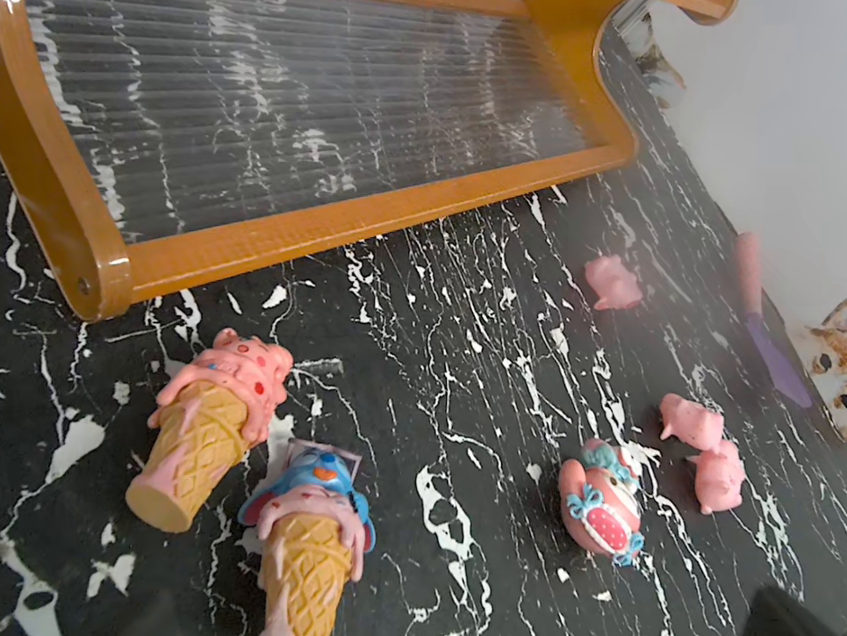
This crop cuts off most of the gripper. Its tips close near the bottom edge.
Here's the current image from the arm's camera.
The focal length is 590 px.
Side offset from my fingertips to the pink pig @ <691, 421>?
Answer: right: 6.3 inches
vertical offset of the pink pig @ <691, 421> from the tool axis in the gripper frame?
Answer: down: 7.0 inches
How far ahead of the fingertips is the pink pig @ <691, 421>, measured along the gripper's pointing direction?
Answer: approx. 10.5 inches
